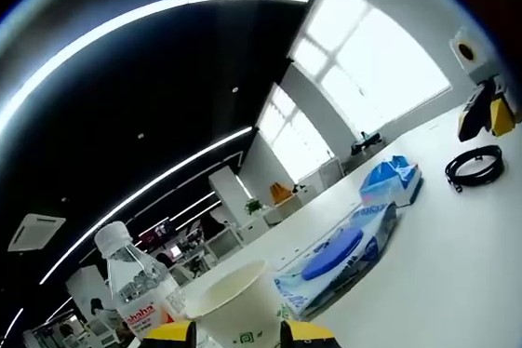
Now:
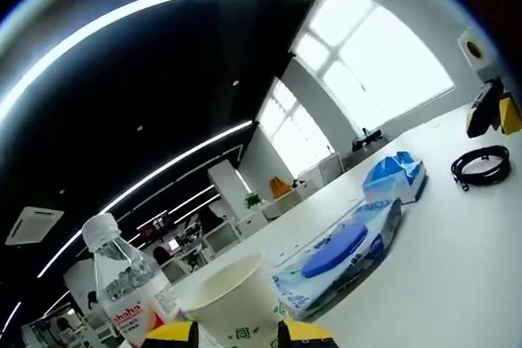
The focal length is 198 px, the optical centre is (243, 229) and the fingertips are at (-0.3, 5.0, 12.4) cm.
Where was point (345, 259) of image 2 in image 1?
[342, 262]
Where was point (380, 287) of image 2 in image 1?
[376, 288]
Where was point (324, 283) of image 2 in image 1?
[322, 284]
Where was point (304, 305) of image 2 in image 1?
[303, 305]
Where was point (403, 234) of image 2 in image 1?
[398, 237]
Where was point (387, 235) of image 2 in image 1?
[382, 238]
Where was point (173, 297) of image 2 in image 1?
[182, 298]
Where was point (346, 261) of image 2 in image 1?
[343, 263]
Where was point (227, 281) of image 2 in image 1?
[231, 287]
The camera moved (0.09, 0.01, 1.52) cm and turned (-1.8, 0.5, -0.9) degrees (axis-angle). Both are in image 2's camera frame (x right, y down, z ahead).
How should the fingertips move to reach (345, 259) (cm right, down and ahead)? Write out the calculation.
In image 1: (342, 262)
Lens distortion: too large to triangulate
Depth ≈ 19.5 cm
Right of the camera ≈ 11.2 cm
Down from the camera ≈ 3.3 cm
Offset = (right, down, depth) − fingertips = (11.2, 3.3, 19.5) − (-0.3, 5.0, 12.4) = (11.5, -1.7, 7.1) cm
Would the fingertips close on that exact spot? no
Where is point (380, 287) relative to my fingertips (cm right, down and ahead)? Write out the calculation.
In image 1: (376, 288)
Lens distortion: too large to triangulate
Depth ≈ 14.3 cm
Right of the camera ≈ 12.5 cm
Down from the camera ≈ 5.3 cm
Offset = (right, down, depth) − fingertips = (12.5, 5.3, 14.3) − (-0.3, 5.0, 12.4) = (12.8, 0.3, 1.9) cm
Would the fingertips close on that exact spot? no
